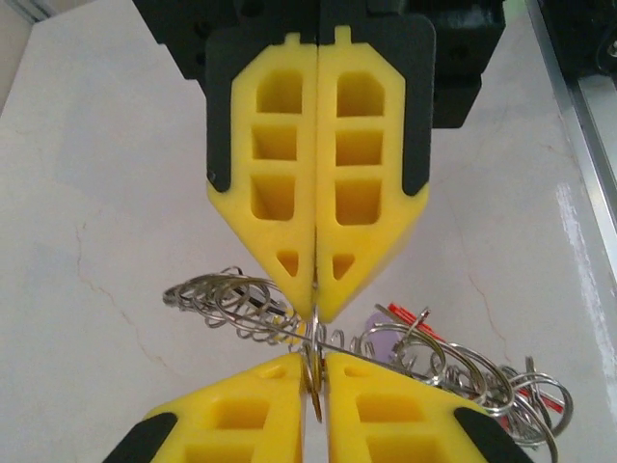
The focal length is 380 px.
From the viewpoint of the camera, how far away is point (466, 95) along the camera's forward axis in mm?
125

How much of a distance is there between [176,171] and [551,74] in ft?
1.180

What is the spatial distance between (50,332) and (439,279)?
0.380 meters

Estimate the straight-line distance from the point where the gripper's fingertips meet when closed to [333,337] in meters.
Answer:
0.195

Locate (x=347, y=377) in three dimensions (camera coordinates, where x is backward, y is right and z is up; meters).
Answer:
(-0.076, 0.008, -0.029)

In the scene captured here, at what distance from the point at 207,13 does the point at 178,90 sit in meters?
0.390

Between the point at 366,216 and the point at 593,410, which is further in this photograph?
the point at 593,410

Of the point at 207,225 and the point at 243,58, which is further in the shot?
the point at 207,225

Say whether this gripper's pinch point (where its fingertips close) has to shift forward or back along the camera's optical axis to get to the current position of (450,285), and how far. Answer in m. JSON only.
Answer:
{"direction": "forward", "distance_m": 0.180}

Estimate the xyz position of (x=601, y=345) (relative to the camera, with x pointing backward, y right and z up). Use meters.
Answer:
(-0.232, 0.180, -0.071)

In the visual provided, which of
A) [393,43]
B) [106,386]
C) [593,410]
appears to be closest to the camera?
[393,43]

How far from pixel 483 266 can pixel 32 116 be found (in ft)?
2.036

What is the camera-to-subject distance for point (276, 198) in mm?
95

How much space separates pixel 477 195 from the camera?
0.290 m

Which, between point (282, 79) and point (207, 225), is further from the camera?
point (207, 225)

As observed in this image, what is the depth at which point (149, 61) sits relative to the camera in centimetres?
49.6

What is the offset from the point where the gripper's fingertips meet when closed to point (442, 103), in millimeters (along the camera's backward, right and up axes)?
(-36, 44, 78)

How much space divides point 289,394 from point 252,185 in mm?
46

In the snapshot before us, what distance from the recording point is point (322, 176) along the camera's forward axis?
0.085m

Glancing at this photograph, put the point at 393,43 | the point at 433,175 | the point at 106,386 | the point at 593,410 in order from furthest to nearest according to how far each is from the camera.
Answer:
the point at 106,386
the point at 433,175
the point at 593,410
the point at 393,43

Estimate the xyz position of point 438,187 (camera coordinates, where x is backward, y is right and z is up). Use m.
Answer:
(-0.303, 0.103, 0.035)

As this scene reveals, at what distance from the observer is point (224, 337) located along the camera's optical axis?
0.318m

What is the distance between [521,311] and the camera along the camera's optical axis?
0.253m

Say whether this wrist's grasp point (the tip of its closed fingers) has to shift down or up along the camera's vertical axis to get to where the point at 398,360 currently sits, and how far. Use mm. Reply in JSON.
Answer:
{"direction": "down", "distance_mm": 51}

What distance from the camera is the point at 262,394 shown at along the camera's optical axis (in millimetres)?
70

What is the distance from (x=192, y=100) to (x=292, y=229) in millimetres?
405

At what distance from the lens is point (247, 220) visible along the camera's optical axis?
0.289 ft
